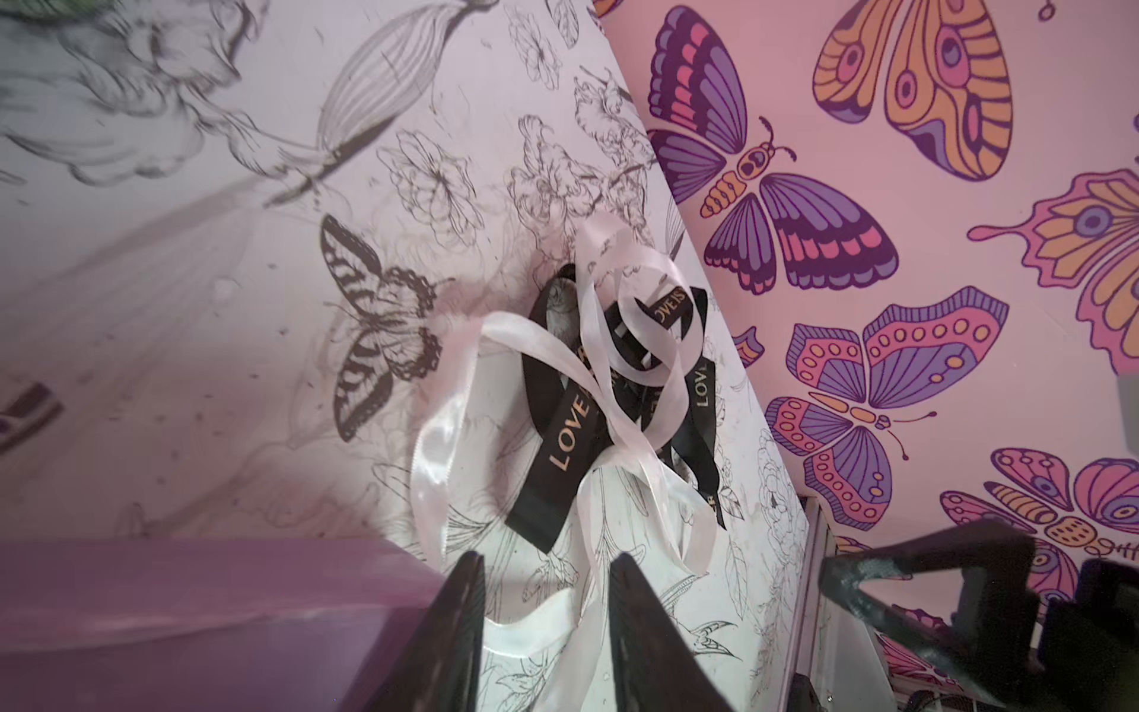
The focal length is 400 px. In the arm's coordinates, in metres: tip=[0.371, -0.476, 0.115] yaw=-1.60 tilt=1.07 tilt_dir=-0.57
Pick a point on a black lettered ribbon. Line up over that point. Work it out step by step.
Black lettered ribbon: at (566, 443)
Spot straight below the gripper: (392, 554)
Offset right in the picture ≈ 0.076 m
Offset up in the picture ≈ 0.045 m
Picture right, in the arm's axes = (cos(yaw), sin(yaw)) = (cos(-1.60), sin(-1.60)) = (-0.029, -1.000)
Picture up, in the arm's axes = (-sin(yaw), cos(yaw)) = (1.000, -0.029)
Move = offset right × picture right + offset up × picture up = 0.076 × (-0.029, -1.000) + 0.045 × (1.000, -0.029) = (0.043, -0.077) m
Target = tip + move = (0.371, -0.476) + (0.043, -0.077) = (0.414, -0.553) m
Length of the move = √(0.043² + (-0.077)²) = 0.088 m
Already lined up (within 0.02 m)? 0.088 ≥ 0.02, so no
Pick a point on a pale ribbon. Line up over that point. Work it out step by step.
Pale ribbon: at (441, 431)
Spot straight below the gripper: (392, 554)
Offset right in the picture ≈ 0.015 m
Offset up in the picture ≈ 0.046 m
Picture right, in the arm's axes = (cos(yaw), sin(yaw)) = (cos(-1.60), sin(-1.60)) = (-0.029, -1.000)
Picture up, in the arm's axes = (-sin(yaw), cos(yaw)) = (1.000, -0.029)
Move = offset right × picture right + offset up × picture up = 0.015 × (-0.029, -1.000) + 0.046 × (1.000, -0.029) = (0.046, -0.016) m
Target = tip + move = (0.371, -0.476) + (0.046, -0.016) = (0.417, -0.492) m
Length of the move = √(0.046² + (-0.016)²) = 0.049 m
Already lined up (within 0.02 m)? 0.049 ≥ 0.02, so no
